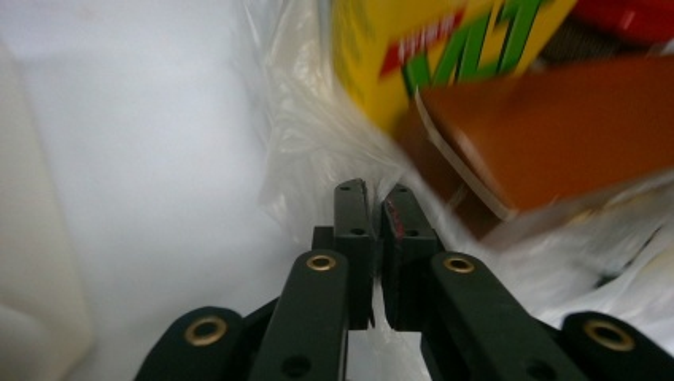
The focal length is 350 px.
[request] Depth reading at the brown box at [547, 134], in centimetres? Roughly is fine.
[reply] approx. 9 cm
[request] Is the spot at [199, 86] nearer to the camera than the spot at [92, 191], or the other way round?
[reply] the spot at [92, 191]
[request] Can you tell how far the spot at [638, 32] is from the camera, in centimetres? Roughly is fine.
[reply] approx. 14 cm
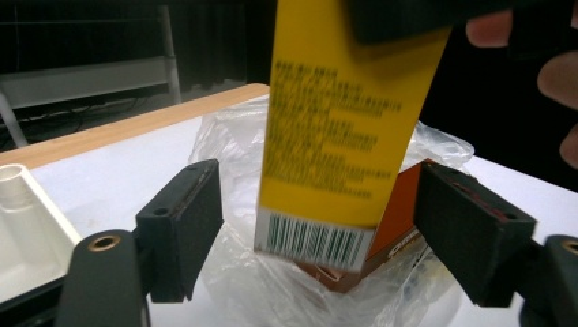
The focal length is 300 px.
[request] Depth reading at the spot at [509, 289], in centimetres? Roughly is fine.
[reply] approx. 8 cm
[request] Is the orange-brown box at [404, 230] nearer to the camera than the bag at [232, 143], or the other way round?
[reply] the orange-brown box
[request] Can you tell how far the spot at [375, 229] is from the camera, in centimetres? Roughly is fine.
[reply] approx. 8 cm
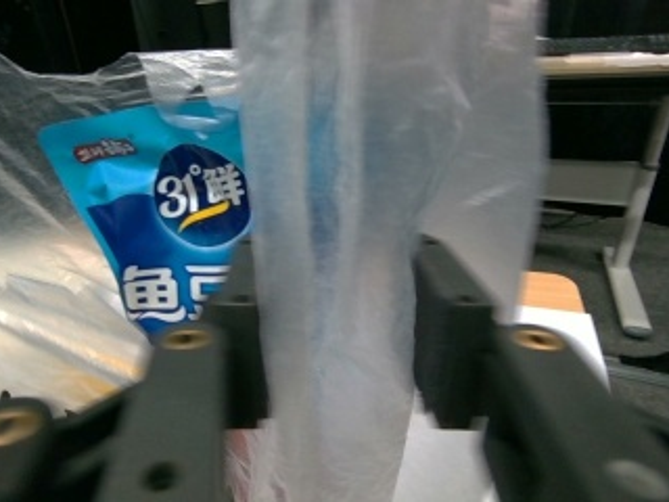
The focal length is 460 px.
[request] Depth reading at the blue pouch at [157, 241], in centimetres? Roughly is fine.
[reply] approx. 27 cm
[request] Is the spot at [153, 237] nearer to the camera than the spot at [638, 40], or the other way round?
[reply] the spot at [153, 237]
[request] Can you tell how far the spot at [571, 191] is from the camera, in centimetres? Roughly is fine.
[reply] approx. 160 cm
